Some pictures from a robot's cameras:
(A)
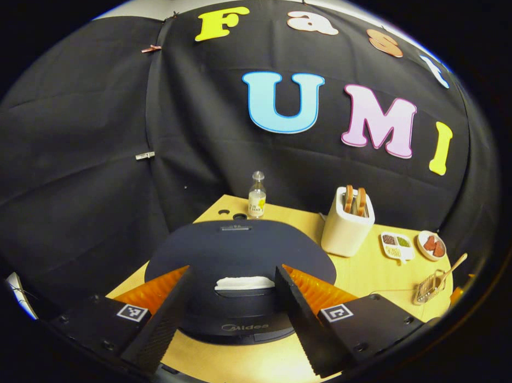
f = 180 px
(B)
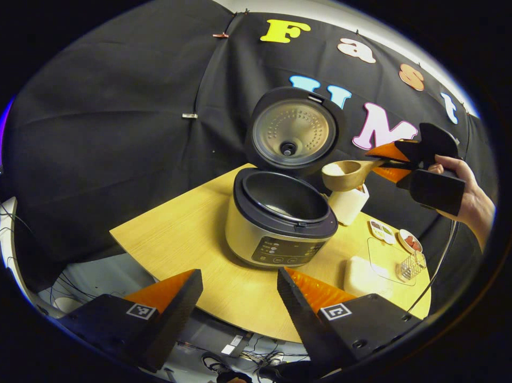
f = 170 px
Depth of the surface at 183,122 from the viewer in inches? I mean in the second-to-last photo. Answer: 29
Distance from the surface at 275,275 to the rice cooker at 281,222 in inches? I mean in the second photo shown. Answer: 6
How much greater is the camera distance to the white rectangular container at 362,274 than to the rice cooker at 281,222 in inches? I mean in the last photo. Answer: 2
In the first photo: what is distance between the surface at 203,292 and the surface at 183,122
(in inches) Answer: 32
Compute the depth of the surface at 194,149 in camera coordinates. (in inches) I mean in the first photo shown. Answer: 30
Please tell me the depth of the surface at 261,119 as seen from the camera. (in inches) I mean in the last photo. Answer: 14
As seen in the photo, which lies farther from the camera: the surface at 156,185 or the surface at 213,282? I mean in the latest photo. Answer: surface at 156,185
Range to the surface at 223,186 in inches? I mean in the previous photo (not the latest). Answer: 32
